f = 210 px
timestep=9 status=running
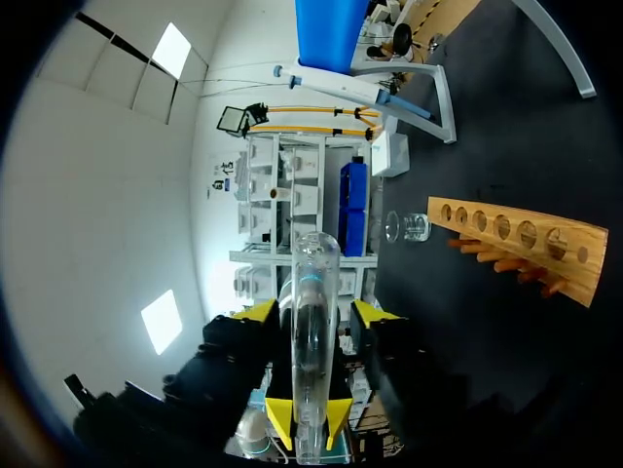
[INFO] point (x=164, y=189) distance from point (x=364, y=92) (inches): 92.6
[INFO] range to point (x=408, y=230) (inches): 14.6
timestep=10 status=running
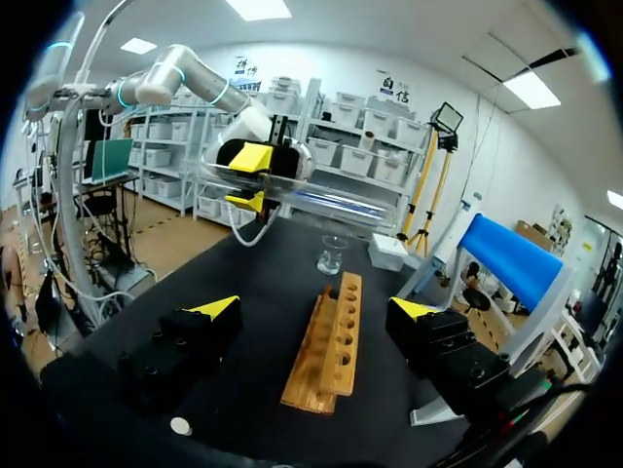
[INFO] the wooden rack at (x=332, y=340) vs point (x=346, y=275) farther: point (x=346, y=275)
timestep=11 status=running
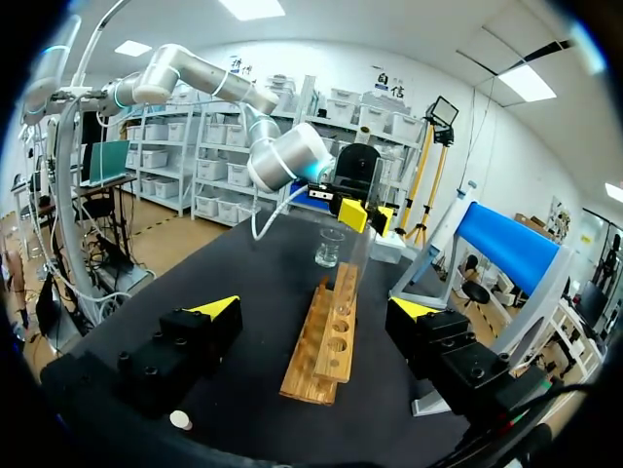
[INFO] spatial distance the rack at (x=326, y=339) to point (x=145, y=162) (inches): 135.3
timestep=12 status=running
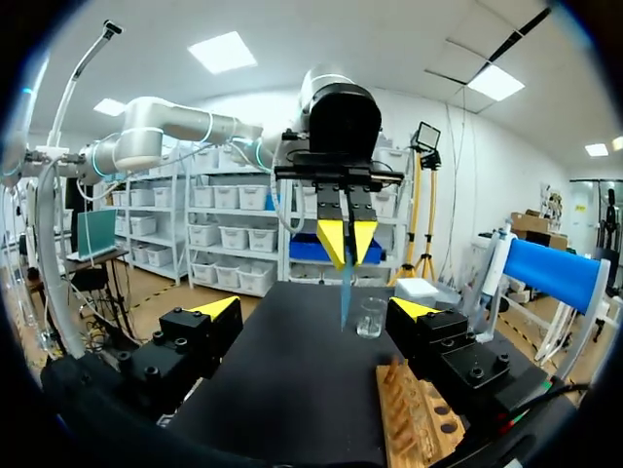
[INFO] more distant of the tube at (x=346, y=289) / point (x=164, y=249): point (x=164, y=249)
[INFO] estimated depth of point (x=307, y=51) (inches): 60.0
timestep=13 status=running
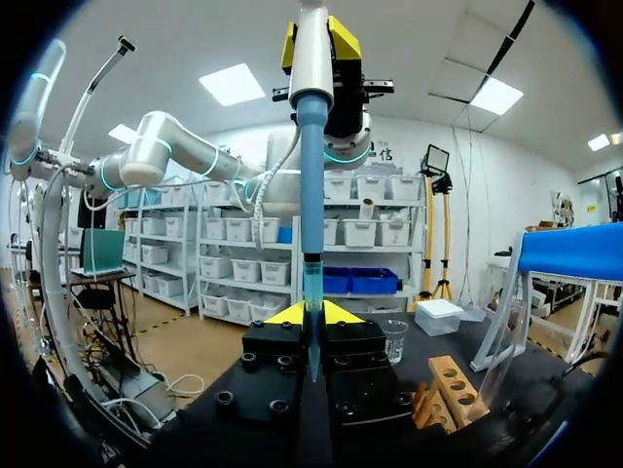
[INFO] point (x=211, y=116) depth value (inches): 90.6
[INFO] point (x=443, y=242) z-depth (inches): 82.4
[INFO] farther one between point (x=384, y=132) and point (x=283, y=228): point (x=384, y=132)
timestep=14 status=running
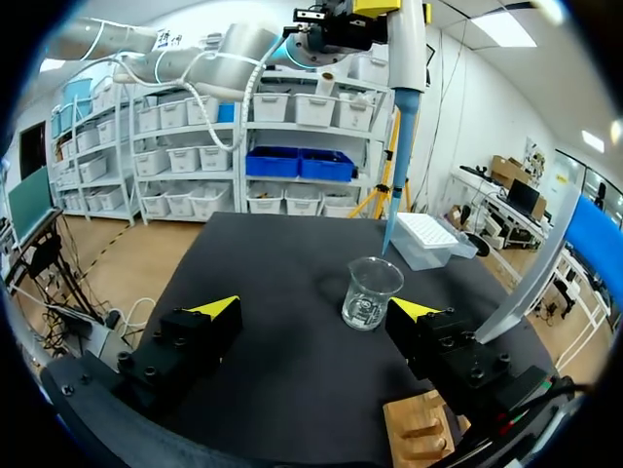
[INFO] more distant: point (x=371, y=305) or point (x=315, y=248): point (x=315, y=248)
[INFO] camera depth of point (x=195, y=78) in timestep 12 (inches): 69.7
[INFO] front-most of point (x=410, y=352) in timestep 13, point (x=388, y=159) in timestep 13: point (x=410, y=352) in timestep 13
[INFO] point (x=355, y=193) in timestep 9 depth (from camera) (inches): 68.4
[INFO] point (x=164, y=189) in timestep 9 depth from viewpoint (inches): 70.3
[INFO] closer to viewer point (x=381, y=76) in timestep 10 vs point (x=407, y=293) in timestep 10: point (x=407, y=293) in timestep 10
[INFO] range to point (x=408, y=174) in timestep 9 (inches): 18.8
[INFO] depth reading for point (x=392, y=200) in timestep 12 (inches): 70.2
